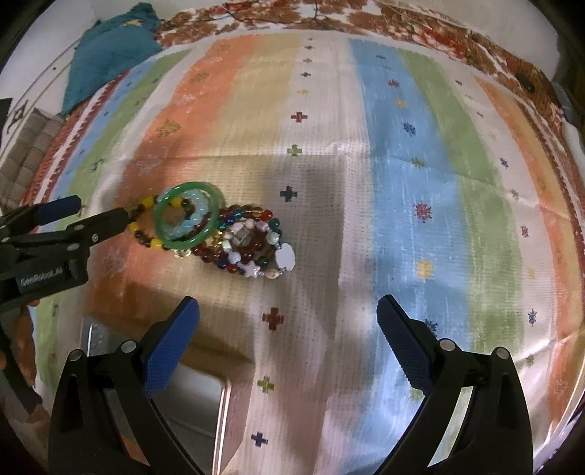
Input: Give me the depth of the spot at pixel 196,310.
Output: 10.5 centimetres from the camera.
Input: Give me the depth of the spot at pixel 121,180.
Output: 23.8 centimetres from the camera.
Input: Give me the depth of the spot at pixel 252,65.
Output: 30.7 centimetres from the camera.
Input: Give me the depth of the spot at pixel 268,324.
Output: 17.6 centimetres from the camera.
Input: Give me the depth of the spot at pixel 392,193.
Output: 20.6 centimetres from the camera.
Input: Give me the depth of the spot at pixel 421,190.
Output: 20.7 centimetres from the camera.
